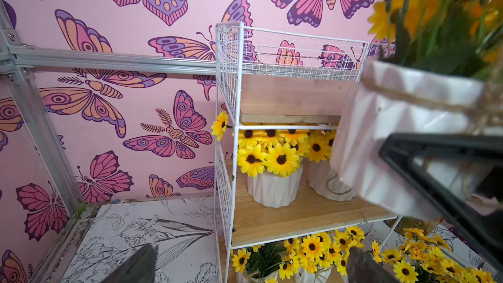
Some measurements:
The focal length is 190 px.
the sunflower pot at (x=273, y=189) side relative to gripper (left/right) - Right.
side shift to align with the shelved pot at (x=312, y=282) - 0.134 metres right.
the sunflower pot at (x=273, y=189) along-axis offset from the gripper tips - 0.173 metres.
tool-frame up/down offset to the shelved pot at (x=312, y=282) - 0.347 metres down.
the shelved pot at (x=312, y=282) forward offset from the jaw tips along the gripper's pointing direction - 0.186 metres.
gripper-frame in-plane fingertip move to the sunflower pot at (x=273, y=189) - 0.033 metres right and 0.099 metres down.
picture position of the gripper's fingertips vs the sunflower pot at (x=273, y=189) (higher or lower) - Lower.
